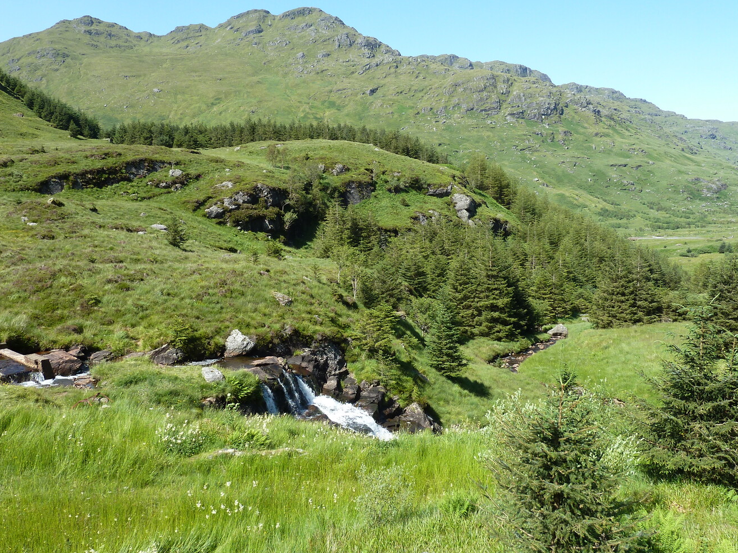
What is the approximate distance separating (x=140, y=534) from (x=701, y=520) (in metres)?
7.36

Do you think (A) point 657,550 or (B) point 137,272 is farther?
(B) point 137,272

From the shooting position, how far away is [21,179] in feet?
159

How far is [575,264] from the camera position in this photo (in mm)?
79369

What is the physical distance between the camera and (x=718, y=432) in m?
6.98

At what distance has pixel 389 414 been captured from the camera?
2230 cm

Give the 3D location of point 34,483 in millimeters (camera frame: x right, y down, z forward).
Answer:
(-4728, 2921, 4632)

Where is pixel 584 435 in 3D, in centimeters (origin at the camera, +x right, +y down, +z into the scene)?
(231, 173, 397)

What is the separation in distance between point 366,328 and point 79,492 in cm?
2131

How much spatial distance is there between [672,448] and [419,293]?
162 ft

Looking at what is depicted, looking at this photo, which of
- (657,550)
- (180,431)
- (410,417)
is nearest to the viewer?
(657,550)

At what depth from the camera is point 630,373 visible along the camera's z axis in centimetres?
3114

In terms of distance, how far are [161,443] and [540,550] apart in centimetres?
634

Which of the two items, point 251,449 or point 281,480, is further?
point 251,449

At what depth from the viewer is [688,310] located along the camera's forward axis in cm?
797

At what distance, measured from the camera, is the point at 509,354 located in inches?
1739

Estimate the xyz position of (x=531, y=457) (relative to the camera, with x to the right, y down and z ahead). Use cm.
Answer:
(177, 201, 401)

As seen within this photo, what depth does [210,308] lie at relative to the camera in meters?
21.8

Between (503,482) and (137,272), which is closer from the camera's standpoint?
(503,482)

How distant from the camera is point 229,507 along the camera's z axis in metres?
4.79

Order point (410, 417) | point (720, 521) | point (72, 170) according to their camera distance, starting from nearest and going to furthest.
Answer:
1. point (720, 521)
2. point (410, 417)
3. point (72, 170)

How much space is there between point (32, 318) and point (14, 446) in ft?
53.8

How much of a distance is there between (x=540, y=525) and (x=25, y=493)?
623 centimetres
